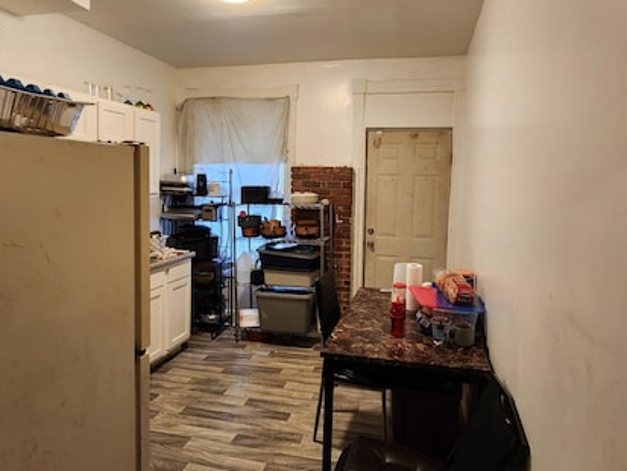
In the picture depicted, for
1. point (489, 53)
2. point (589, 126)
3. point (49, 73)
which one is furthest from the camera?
point (49, 73)

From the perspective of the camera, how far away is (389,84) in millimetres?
3858

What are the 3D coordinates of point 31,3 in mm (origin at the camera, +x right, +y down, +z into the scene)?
(-1768, -1456, 2449)

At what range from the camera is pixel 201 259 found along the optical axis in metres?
4.13

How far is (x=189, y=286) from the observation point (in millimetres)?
3755

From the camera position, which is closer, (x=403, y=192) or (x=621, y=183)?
(x=621, y=183)

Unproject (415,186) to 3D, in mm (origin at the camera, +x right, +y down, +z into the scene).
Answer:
(1010, -503, 3978)

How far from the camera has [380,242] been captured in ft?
13.5

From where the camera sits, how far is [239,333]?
4.05m

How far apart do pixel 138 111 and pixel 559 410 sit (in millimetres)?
3388

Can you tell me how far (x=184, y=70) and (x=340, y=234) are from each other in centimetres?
249

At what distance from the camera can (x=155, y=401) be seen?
2.94m

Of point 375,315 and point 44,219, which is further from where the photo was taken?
point 375,315

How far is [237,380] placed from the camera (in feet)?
10.7

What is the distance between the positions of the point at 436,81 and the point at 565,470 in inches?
139

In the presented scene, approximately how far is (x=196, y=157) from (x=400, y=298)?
3.04 meters

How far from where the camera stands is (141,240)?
1132mm

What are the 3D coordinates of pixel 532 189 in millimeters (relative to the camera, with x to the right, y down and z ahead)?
(675, -147, 1234)

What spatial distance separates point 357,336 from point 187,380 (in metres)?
1.79

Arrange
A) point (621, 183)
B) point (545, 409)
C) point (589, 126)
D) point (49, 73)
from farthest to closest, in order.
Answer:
1. point (49, 73)
2. point (545, 409)
3. point (589, 126)
4. point (621, 183)

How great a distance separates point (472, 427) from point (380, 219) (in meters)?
2.68

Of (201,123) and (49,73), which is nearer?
(49,73)

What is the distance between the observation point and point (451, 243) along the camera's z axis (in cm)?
387
